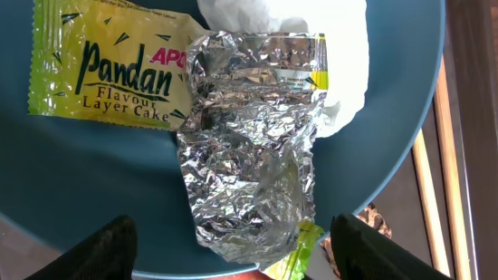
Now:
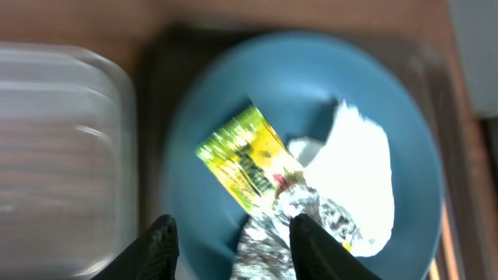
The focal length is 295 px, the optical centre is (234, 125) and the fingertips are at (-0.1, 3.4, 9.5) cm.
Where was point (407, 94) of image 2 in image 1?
out of view
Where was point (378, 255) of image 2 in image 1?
[342, 131]
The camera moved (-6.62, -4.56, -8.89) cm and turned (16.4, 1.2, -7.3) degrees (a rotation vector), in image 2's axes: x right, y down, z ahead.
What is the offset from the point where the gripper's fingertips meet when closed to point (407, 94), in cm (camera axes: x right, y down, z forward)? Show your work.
Match in image 1: out of view, so can't triangulate
Depth ≈ 22.8 cm
Right of the camera = (x - centre x) * depth / focal length = (407 - 234) * 22.8 / 295 = 13.4 cm
Down from the camera = (y - centre y) * depth / focal length = (94 - 125) * 22.8 / 295 = -2.4 cm
From the fingertips = (right, down, depth) - fingertips = (13.4, -2.4, 22.8) - (-0.1, 3.4, 9.5) = (13.5, -5.8, 13.3) cm
Between the fingers? no
